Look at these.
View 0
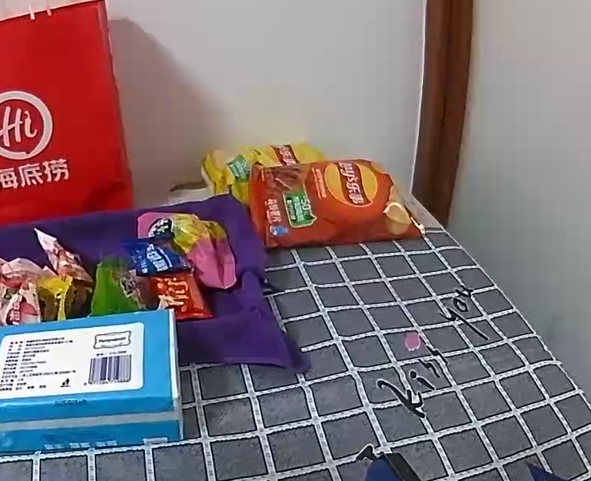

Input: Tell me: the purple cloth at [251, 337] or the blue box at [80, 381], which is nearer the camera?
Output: The blue box
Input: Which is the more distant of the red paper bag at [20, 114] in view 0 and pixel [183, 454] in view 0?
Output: The red paper bag at [20, 114] in view 0
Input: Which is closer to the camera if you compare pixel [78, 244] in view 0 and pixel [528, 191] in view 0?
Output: Pixel [78, 244] in view 0
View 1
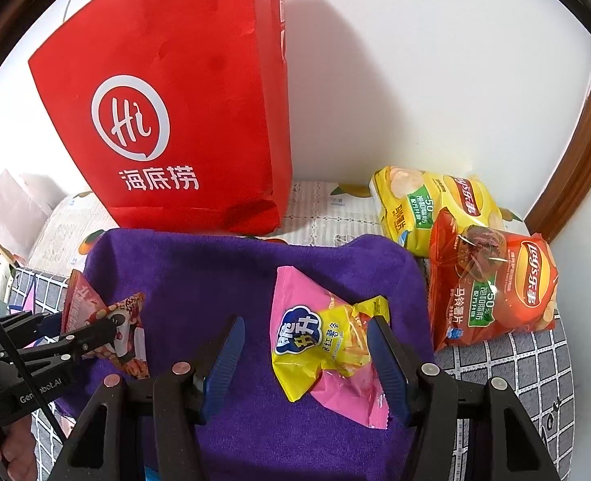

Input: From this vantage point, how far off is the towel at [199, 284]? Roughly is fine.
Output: 223 mm
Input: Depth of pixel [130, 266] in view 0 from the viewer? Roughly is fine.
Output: 413 mm
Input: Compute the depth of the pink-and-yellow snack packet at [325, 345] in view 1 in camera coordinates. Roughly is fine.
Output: 146 mm
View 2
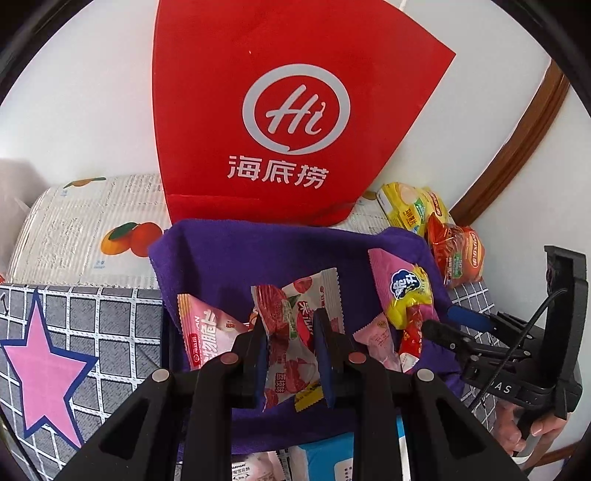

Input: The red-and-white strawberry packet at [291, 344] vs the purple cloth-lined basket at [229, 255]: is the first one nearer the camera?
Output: Yep
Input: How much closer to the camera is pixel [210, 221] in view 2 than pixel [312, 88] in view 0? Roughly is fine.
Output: 482 mm
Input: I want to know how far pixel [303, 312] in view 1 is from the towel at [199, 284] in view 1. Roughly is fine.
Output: 117 mm
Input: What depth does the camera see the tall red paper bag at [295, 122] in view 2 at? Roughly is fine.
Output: 157 mm
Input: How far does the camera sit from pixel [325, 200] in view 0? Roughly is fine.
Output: 552 mm
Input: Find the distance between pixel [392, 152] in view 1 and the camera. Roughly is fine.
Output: 292 mm
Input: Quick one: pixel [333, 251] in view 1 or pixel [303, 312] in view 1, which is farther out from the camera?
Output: Pixel [333, 251] in view 1
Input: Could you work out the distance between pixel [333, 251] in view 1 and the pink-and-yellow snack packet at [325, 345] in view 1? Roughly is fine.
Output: 88 mm
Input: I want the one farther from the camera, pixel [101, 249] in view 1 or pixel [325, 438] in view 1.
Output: Pixel [101, 249] in view 1
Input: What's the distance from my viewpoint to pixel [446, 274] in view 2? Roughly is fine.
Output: 286 mm
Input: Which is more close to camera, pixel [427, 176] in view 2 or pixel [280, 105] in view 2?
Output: Pixel [280, 105] in view 2
